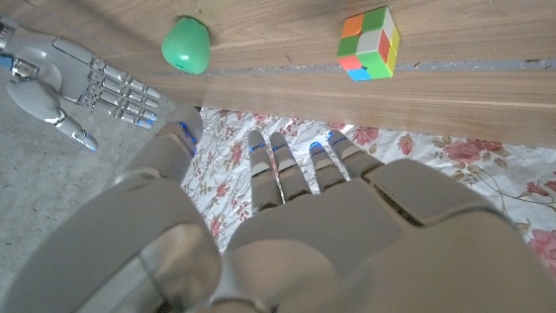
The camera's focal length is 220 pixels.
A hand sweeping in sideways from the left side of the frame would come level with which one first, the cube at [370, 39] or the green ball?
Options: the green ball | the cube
the green ball
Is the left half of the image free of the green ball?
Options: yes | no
no
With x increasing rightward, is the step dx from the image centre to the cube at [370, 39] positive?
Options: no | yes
yes
